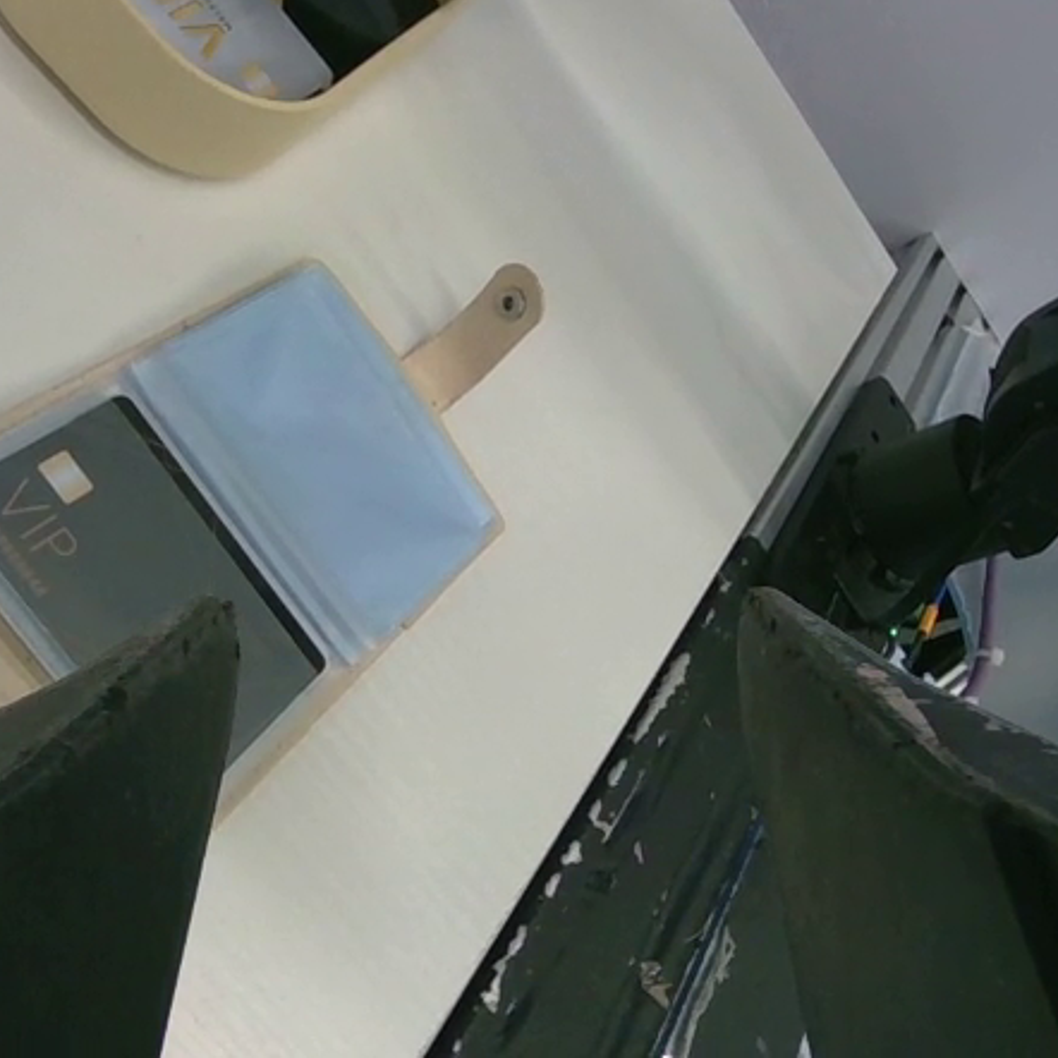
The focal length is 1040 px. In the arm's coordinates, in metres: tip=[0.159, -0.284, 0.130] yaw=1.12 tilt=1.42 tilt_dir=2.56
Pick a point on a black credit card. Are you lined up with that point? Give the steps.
Black credit card: at (89, 520)
Going straight down, the gripper lands at: (144, 770)
Gap right in the picture: about -0.025 m
Gap up in the picture: about 0.051 m
Picture right, in the arm's axes = (cos(yaw), sin(yaw)) = (cos(1.12), sin(1.12)) = (0.436, 0.900)
Picture up, in the arm's axes = (-sin(yaw), cos(yaw)) = (-0.900, 0.436)
Move = gap right * picture right + gap up * picture up = -0.025 * (0.436, 0.900) + 0.051 * (-0.900, 0.436) = (-0.057, 0.000) m
Target = tip + move = (0.159, -0.284) + (-0.057, 0.000) = (0.102, -0.284) m
Distance to move = sqrt((-0.057)^2 + 0.000^2) = 0.057 m
Lined up (within 0.02 m)? 0.057 >= 0.02, so no
